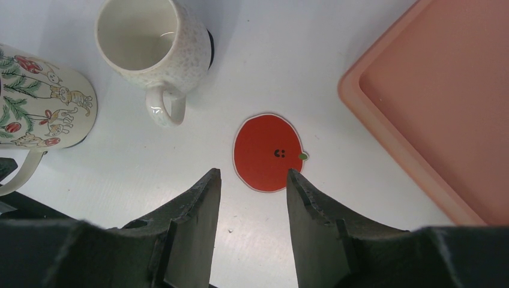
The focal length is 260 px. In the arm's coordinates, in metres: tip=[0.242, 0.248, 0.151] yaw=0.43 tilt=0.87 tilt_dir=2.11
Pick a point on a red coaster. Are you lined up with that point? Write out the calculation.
Red coaster: at (268, 146)
Going straight down, the gripper lands at: (271, 155)
Error right in the image ≈ -0.004 m
Error up in the image ≈ 0.010 m
Image right, in the arm's axes = (cos(yaw), sin(yaw)) = (cos(0.43), sin(0.43)) = (0.909, 0.417)
Image up, in the arm's axes = (-sin(yaw), cos(yaw)) = (-0.417, 0.909)
Move = error right × image right + error up × image up = -0.004 × (0.909, 0.417) + 0.010 × (-0.417, 0.909) = (-0.008, 0.007) m
Target = tip + move = (0.242, 0.248) + (-0.008, 0.007) = (0.234, 0.255) m
Distance to move = √((-0.008)² + 0.007²) = 0.011 m
Lined up (within 0.02 m)? 0.011 < 0.02, so yes
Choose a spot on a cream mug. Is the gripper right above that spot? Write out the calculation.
Cream mug: at (154, 42)
Going straight down, the gripper lands at: (271, 155)
Error right in the image ≈ -0.132 m
Error up in the image ≈ 0.128 m
Image right, in the arm's axes = (cos(yaw), sin(yaw)) = (cos(0.43), sin(0.43)) = (0.909, 0.417)
Image up, in the arm's axes = (-sin(yaw), cos(yaw)) = (-0.417, 0.909)
Move = error right × image right + error up × image up = -0.132 × (0.909, 0.417) + 0.128 × (-0.417, 0.909) = (-0.173, 0.061) m
Target = tip + move = (0.242, 0.248) + (-0.173, 0.061) = (0.069, 0.309) m
Distance to move = √((-0.173)² + 0.061²) = 0.183 m
Lined up (within 0.02 m)? 0.183 ≥ 0.02, so no
